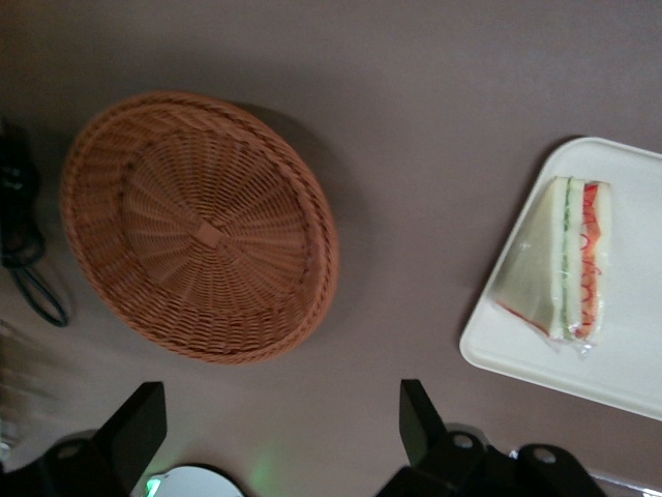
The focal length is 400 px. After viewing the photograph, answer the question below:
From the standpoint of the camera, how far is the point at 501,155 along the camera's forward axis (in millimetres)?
368

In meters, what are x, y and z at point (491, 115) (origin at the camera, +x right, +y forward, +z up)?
(0.140, 0.354, 0.123)

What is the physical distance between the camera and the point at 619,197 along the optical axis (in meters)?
0.366

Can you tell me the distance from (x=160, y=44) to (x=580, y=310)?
0.437 meters

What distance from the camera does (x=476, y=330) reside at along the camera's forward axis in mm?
449

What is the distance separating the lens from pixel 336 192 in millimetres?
409

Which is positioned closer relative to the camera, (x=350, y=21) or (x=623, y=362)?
(x=350, y=21)

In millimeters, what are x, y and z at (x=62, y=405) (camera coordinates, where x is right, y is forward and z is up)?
(-438, 644, -244)

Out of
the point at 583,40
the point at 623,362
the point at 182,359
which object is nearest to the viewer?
the point at 583,40

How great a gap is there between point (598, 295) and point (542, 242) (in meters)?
0.063

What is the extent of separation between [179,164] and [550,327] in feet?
1.228

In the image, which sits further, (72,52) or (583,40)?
(72,52)

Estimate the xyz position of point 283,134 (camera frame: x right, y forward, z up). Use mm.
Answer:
(-49, 392, 117)

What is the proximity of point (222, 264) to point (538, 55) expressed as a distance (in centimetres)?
36.3

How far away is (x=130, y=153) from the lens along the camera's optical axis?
16.12 inches

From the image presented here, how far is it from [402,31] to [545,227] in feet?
0.697

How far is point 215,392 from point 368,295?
11.07 inches

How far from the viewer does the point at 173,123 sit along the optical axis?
0.381 m

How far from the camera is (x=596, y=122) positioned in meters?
0.343

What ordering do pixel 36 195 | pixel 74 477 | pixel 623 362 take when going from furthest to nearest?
pixel 36 195
pixel 623 362
pixel 74 477

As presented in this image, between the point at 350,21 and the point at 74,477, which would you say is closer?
the point at 74,477

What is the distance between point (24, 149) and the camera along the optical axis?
450 millimetres

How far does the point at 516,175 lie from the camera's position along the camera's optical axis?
37.4 centimetres
